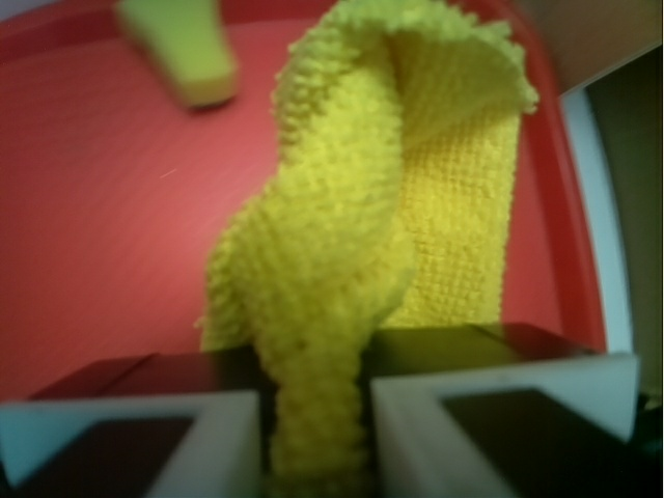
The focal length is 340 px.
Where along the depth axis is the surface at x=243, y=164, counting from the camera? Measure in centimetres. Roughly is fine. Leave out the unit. 18
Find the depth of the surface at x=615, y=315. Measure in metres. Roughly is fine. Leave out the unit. 0.21
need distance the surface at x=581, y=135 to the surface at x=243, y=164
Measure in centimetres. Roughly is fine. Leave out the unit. 22
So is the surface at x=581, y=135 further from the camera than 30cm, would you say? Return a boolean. False
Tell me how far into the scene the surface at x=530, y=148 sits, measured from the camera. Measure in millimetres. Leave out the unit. 193
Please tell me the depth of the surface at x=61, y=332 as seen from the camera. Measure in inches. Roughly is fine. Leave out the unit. 6
